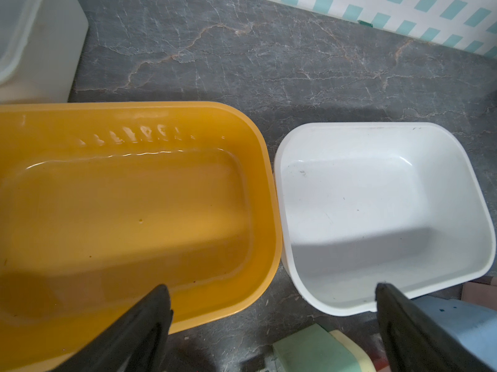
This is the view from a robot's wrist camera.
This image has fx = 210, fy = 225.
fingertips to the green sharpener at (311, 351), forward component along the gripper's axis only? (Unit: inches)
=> For the fingertips to be even with the green sharpener at (311, 351), the arm must advance 1.2 in.
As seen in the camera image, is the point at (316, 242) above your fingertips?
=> Yes.
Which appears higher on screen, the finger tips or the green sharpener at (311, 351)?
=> The finger tips are higher in the frame.
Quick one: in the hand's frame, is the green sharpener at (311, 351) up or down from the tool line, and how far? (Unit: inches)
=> The gripper's vertical error to the green sharpener at (311, 351), expressed in its own frame, is 4.1 in down.
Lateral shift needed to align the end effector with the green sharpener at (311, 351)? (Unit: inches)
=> Taken left-right from the claw, the green sharpener at (311, 351) is located 1.3 in to the right.
